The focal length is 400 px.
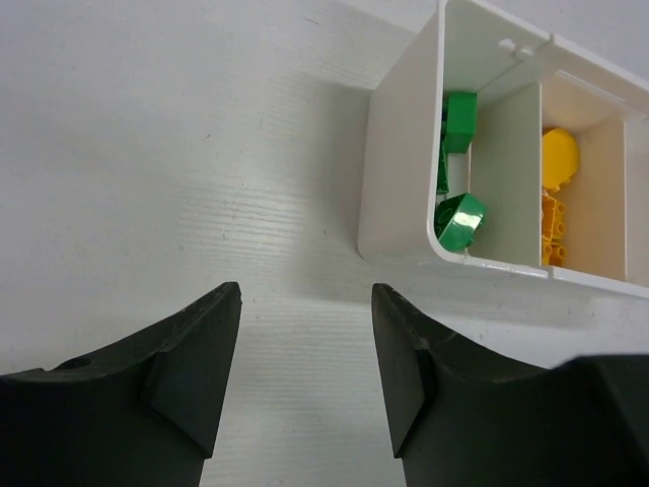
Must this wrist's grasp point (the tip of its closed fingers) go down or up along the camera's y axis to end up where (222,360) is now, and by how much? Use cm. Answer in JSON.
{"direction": "down", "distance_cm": 1.8}

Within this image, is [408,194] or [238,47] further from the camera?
[238,47]

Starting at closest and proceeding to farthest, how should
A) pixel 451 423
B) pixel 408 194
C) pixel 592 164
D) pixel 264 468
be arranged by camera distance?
pixel 451 423 < pixel 408 194 < pixel 264 468 < pixel 592 164

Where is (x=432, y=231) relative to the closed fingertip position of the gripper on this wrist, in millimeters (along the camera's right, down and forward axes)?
(53, -24, 26)

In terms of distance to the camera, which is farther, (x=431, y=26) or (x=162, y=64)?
(x=162, y=64)

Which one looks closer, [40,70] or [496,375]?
[496,375]

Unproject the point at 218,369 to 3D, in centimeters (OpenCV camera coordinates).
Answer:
(-3.2, 3.6, 11.7)

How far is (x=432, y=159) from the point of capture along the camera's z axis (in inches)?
7.10

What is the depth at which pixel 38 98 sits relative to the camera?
200 millimetres

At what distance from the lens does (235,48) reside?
24.6 centimetres

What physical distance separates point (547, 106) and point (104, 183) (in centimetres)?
29.2

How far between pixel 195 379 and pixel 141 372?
0.029 meters

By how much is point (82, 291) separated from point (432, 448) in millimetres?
191

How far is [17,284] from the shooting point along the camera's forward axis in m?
0.188

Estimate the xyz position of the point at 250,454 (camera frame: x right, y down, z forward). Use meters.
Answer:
(-0.043, 0.116, 0.223)

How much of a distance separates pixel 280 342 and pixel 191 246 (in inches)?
3.01

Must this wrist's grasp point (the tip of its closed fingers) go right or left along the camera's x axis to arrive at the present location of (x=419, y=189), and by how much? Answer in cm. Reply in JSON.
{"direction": "right", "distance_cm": 5.0}

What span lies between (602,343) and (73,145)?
435mm

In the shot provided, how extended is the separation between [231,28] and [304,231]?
0.135 m

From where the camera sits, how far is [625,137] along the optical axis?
28.4 cm

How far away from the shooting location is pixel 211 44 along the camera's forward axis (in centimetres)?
23.9

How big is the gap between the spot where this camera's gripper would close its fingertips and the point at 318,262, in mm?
104

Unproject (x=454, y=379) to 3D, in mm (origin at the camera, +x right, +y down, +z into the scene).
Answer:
(20, 20, 61)

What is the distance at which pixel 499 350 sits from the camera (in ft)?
1.004

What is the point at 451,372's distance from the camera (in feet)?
0.213

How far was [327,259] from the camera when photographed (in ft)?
0.837

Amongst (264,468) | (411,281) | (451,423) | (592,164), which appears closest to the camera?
(451,423)
